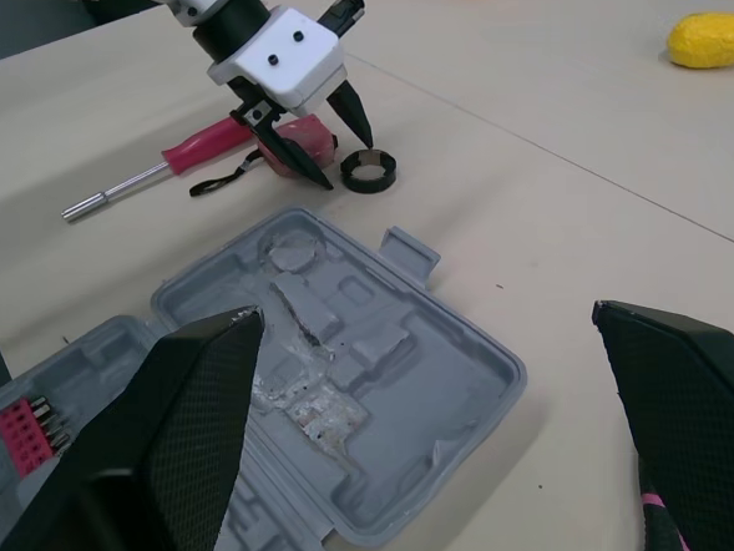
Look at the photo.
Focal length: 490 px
Input: Which of the point at [338, 287] or the point at [222, 178] is the shorter distance from the camera?
Output: the point at [338, 287]
Input: In terms of depth, which comes first from the camera: the point at [299, 434] or the point at [209, 504]?
Output: the point at [209, 504]
Input: Which is closest to the camera between the point at [330, 145] and the point at [246, 483]?
Output: the point at [246, 483]
Input: Please estimate how far the point at [209, 504] lies from the point at [338, 287].
Output: 9.2 in
Input: the camera and the point at [77, 368] more than 6 in apart?
Output: yep
